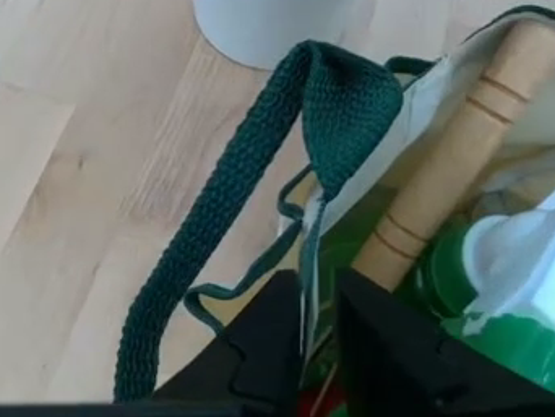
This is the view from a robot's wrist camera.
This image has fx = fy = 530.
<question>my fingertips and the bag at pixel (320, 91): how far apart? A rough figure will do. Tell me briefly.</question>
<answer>approx 43 mm</answer>
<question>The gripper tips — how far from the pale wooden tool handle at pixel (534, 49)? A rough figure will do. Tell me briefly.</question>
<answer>I'd put it at 87 mm.</answer>
